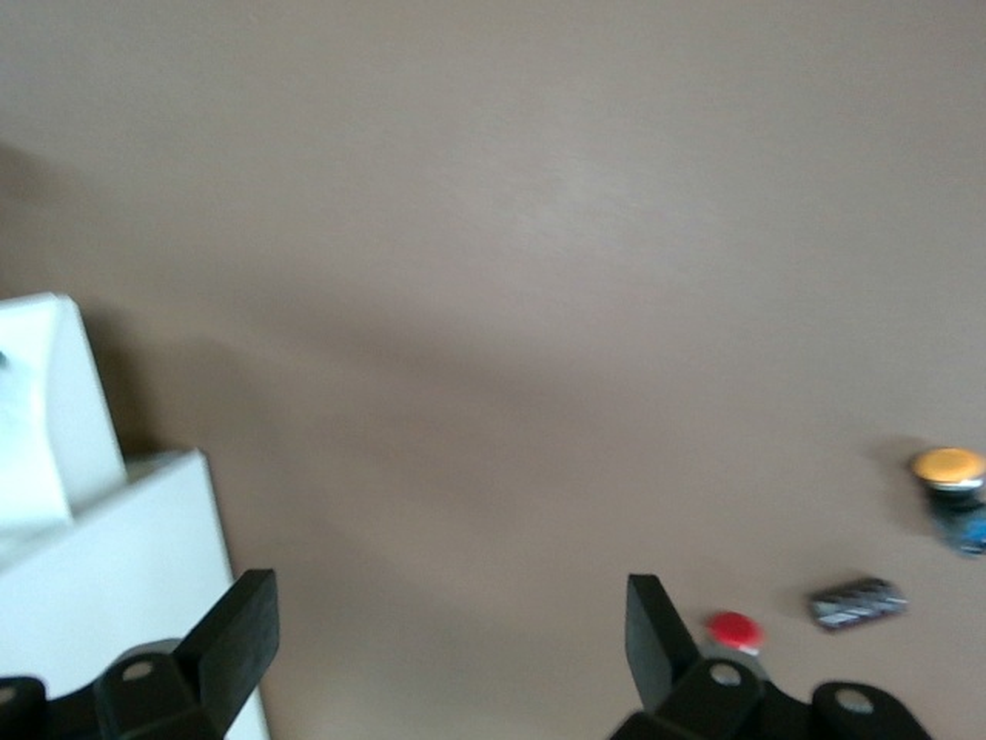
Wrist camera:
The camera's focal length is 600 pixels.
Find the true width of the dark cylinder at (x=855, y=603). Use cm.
3.5

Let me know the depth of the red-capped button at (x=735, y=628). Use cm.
48.7

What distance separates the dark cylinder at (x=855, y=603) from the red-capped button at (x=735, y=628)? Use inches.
3.8

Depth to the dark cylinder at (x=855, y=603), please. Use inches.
18.7

